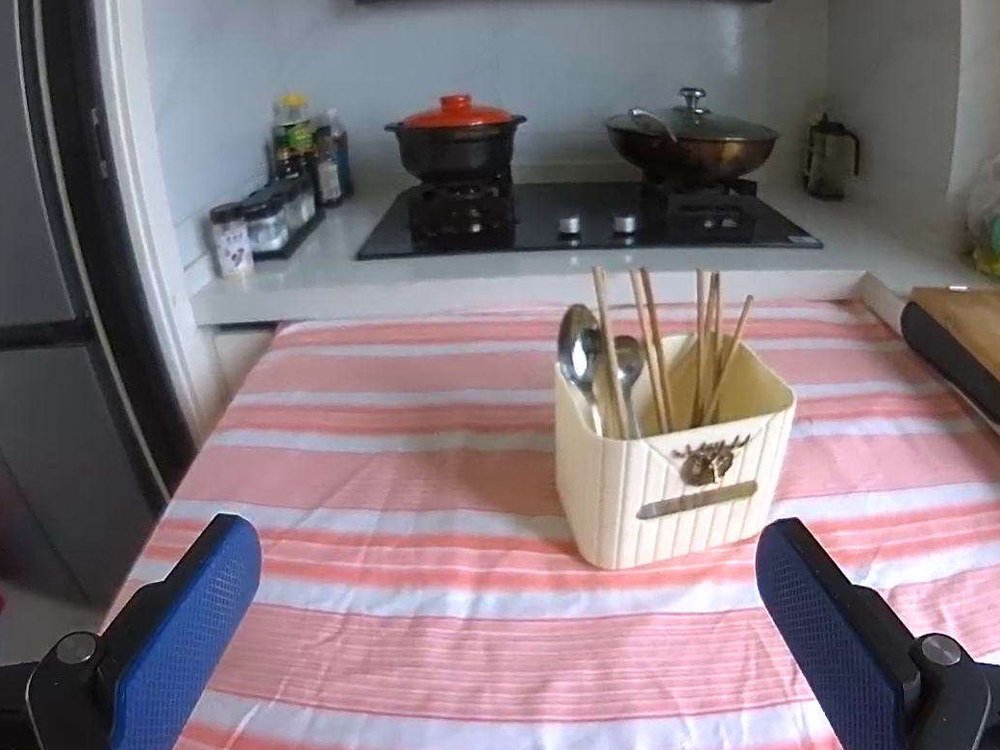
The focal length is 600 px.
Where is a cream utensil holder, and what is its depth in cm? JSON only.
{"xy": [656, 498], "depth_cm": 39.4}
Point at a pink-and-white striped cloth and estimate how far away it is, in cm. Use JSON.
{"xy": [426, 685], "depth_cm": 34.3}
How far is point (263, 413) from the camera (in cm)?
62.3
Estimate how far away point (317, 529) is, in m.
0.469
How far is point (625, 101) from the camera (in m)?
1.221
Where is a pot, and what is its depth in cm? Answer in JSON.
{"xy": [448, 142], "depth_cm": 94.3}
